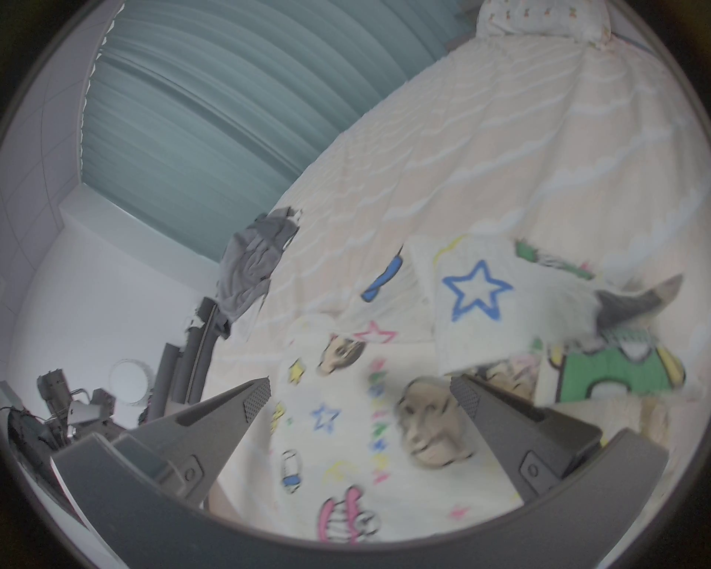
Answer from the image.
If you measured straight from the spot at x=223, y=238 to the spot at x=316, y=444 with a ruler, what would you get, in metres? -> Approx. 2.251 m.
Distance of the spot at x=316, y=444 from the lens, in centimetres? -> Approx. 11.4 cm.
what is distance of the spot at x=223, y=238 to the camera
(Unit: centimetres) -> Approx. 177.7 cm.
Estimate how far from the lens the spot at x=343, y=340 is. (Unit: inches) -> Approx. 5.6 in.
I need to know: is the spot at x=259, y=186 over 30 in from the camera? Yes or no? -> Yes.
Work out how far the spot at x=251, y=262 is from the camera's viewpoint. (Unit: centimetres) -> Approx. 50.3 cm.
